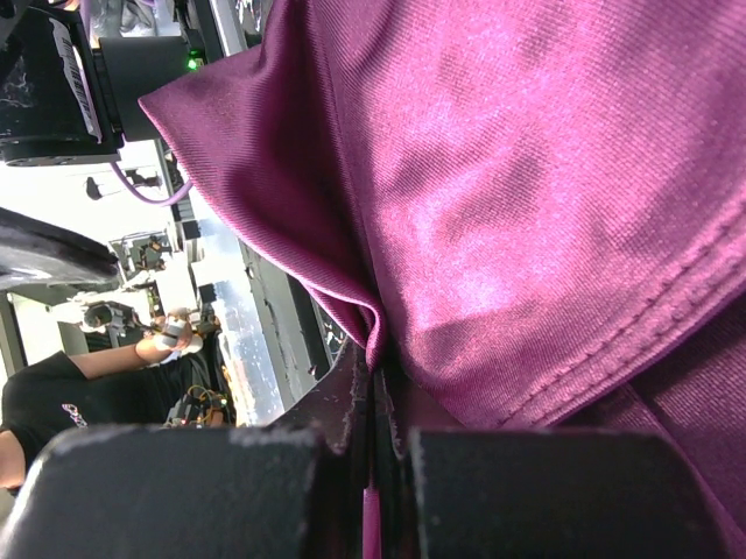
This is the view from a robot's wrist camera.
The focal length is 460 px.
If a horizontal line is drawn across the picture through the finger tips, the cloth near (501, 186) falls above it.
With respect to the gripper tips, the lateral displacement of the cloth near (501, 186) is 2.5 cm to the right.
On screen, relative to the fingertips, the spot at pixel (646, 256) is higher.
